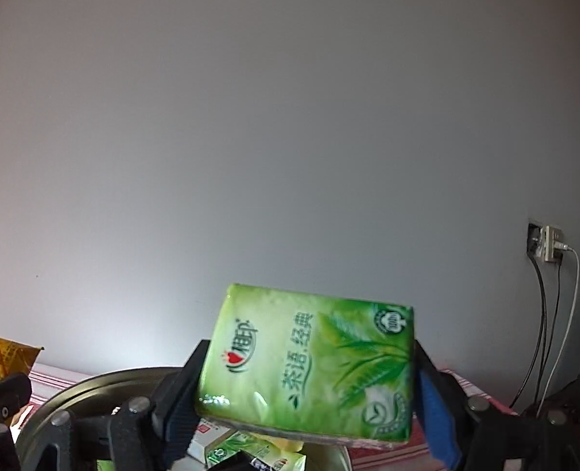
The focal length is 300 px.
Query: Where along the depth axis is point (339, 396), counting from the camera? Roughly is fine.
Result: 8 centimeters
Query: Where along the depth axis is the green tissue pack at pixel (311, 367), counting from the camera? Roughly is fine.
Result: 8 centimeters
Query: Where along the depth axis is point (350, 182), counting from the camera? Roughly is fine.
Result: 40 centimeters
Query: Where along the depth axis is point (345, 78), counting from the camera? Roughly is fine.
Result: 39 centimeters
